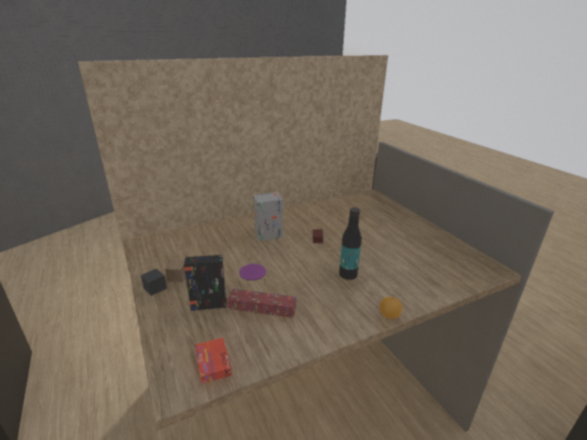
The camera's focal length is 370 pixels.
Query: In this picture, how far from the camera is the box near (262, 302)? Give it in cm.
Result: 98.6
Query: Now determine: point (255, 408) or the block near (153, 281), which is farther from the camera?
Result: point (255, 408)
Query: Compare point (20, 295) with the bottle near (350, 247): which one is closer to the camera?
Result: bottle near (350, 247)
Query: Need depth of point (354, 259) from the camera. Give it in cm.
Result: 110.8
Query: How far apart, point to point, are the block near (153, 281) and point (243, 274)? Give it in cm.
Result: 26.5
Query: Is it point (180, 287) or point (145, 393) that's closer to the camera?
Result: point (180, 287)
Query: camera to point (243, 274) distance pls
Give it in cm.
Result: 115.3
